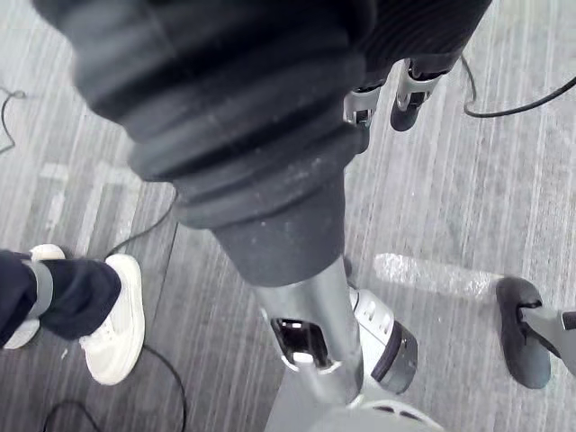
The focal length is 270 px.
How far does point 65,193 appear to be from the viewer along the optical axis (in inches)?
27.75

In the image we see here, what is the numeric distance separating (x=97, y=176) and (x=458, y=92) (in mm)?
890

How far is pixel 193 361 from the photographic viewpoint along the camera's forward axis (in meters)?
0.604

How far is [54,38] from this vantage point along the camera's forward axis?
0.778 meters

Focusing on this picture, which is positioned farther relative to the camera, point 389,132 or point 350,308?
point 389,132

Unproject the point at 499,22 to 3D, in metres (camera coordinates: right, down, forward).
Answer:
(0.505, -0.474, 0.618)

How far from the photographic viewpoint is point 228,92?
4.2 cm

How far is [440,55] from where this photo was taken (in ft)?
0.385

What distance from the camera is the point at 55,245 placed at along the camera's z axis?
68.8 cm

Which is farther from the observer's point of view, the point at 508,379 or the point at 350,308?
the point at 508,379

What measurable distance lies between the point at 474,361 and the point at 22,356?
1.035 m

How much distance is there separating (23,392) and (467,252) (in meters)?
1.082

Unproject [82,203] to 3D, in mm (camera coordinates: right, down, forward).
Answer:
(-508, -59, 693)

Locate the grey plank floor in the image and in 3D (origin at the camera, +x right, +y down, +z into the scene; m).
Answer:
(467, 208), at (0.393, -0.039, 0.574)

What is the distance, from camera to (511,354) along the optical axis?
0.524 meters

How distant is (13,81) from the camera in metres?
0.780

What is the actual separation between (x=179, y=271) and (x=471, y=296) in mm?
627
